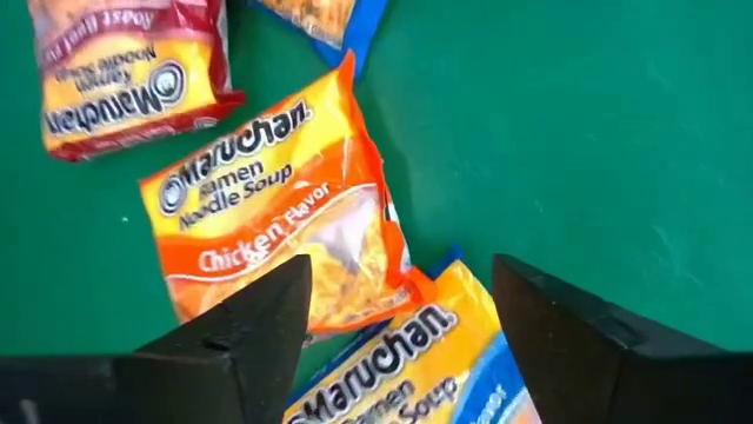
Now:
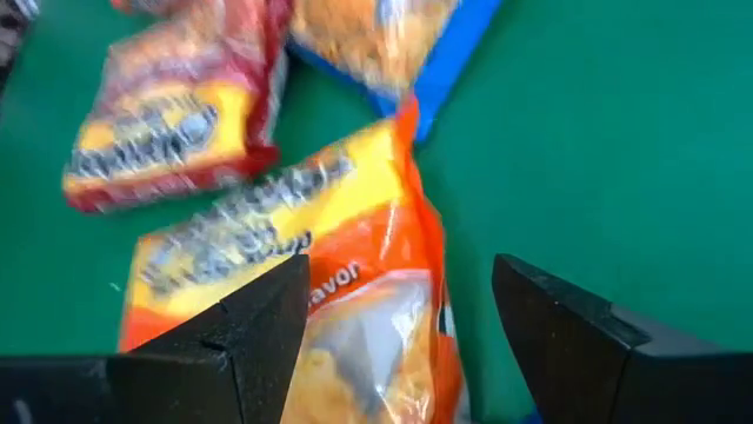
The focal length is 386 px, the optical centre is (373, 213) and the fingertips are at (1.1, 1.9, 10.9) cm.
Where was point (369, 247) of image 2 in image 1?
[333, 172]
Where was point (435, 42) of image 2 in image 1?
out of view
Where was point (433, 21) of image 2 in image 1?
out of view
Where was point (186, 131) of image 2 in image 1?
[156, 86]
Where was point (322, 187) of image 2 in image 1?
[291, 130]
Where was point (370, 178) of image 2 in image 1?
[326, 121]
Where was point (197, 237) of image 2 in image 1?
[196, 175]
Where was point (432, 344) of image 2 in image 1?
[382, 228]
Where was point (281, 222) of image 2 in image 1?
[264, 158]
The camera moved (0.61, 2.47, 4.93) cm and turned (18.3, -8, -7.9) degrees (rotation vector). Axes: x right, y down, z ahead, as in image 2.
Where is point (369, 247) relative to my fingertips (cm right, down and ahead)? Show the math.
Match in image 1: (333, 172)
Lens distortion: small
Without the rotation = (333, 172) rotated by (-18.3, 8, 7.9) degrees = (385, 295)
Shift in y = 295 - 247 = 48 px
Pixels from centre = 295 - 213 = 82 px
Depth = (focal length × move down - pixels from centre × move ahead) / shift = (386 × 2.47 - 82 × 4.93) / 48 = (953.42 - 404.26) / 48 = 549.16 / 48 = 11.4 cm
Right of the camera = (x - centre x) × depth / focal length = (369 - 373) × 11.4 / 386 = -0.1 cm
Down from the camera = (y - centre y) × depth / focal length = (247 - 213) × 11.4 / 386 = 1.0 cm
Offset = (right, down, depth) - fingertips = (-0.1, 1.0, 11.4) - (1.1, 1.9, 10.9) = (-1.2, -0.9, 0.5) cm
Between the fingers? maybe
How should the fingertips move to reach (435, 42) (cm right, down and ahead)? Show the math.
Match in image 1: out of view, so can't triangulate
Estimated depth ≈ 14.0 cm
Right of the camera = (x - centre x) × depth / focal length = (435 - 373) × 14.0 / 386 = 2.2 cm
Down from the camera = (y - centre y) × depth / focal length = (42 - 213) × 14.0 / 386 = -6.2 cm
Offset = (right, down, depth) - fingertips = (2.2, -6.2, 14.0) - (1.1, 1.9, 10.9) = (1.1, -8.1, 3.1) cm
Between the fingers? no
